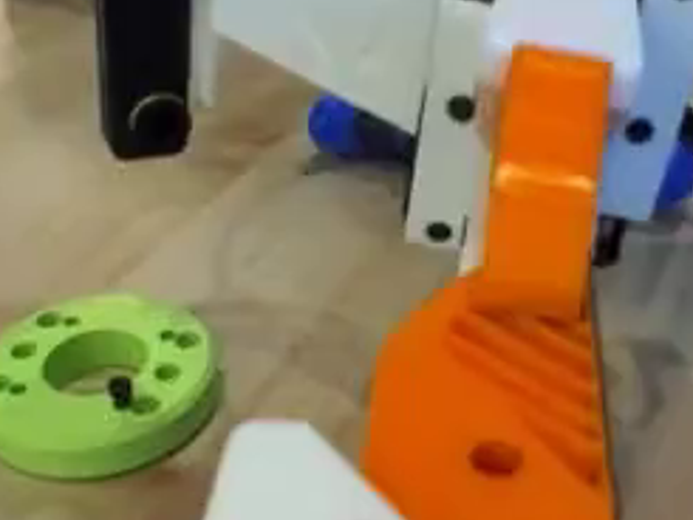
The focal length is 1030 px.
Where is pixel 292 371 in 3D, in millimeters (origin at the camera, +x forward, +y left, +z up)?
(430, 21, -46)

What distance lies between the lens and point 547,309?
18.2 cm

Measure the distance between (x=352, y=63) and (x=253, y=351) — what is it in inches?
6.79

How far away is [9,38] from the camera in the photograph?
709 millimetres

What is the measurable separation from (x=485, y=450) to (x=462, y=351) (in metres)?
0.023

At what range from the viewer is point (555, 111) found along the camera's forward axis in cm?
18.6

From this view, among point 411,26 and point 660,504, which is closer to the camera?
point 411,26

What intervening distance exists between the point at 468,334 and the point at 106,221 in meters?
0.376

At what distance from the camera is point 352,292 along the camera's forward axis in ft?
1.551

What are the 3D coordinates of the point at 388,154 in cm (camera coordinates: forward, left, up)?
(55.4, -2.4, 5.6)

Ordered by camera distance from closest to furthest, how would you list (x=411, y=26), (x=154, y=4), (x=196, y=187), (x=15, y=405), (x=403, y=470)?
(x=403, y=470)
(x=411, y=26)
(x=154, y=4)
(x=15, y=405)
(x=196, y=187)

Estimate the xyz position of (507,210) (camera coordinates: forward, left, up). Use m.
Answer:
(0.179, -0.028, 0.009)

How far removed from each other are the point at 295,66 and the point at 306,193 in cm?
22.9

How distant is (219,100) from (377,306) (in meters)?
0.223

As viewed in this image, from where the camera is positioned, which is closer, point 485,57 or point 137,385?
point 485,57

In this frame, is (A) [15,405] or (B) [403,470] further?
(A) [15,405]

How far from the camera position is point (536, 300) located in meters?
0.181

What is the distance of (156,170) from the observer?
56.5 centimetres

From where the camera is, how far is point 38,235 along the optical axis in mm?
517

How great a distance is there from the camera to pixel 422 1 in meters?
0.283

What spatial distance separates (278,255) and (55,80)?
236 mm

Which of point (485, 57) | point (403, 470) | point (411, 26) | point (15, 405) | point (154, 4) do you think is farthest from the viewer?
point (15, 405)

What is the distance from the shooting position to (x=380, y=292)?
0.472 m
